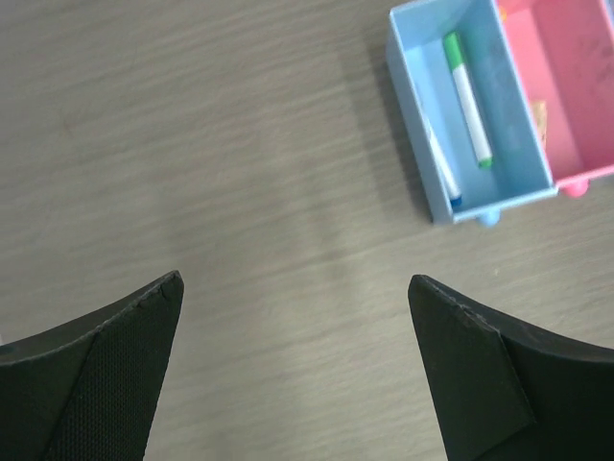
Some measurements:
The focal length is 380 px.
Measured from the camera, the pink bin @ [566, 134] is 33 centimeters away.
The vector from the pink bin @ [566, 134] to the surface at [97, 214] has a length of 44 centimeters.
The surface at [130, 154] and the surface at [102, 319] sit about 31 centimeters from each other.
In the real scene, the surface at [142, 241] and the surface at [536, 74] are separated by 40 centimeters, point to point.
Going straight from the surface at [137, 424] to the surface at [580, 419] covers 11 centimeters.
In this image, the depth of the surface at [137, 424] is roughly 11 centimeters.
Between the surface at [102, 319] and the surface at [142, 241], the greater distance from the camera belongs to the surface at [142, 241].
